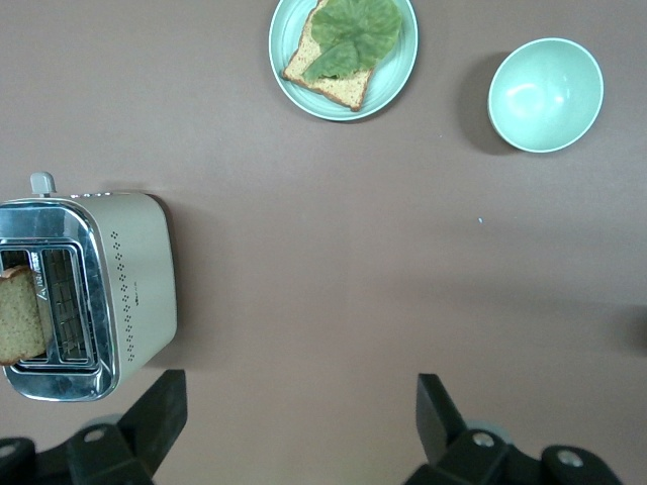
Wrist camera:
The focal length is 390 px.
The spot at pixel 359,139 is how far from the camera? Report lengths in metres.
Estimated at 0.561 m.
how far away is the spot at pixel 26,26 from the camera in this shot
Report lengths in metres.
I'd estimate 0.574 m.
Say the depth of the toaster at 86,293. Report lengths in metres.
It's 0.450 m away.
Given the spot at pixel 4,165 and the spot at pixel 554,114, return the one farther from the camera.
The spot at pixel 4,165 is farther.
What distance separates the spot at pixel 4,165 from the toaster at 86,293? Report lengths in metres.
approx 0.341 m
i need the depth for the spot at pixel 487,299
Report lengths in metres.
Around 0.585 m.
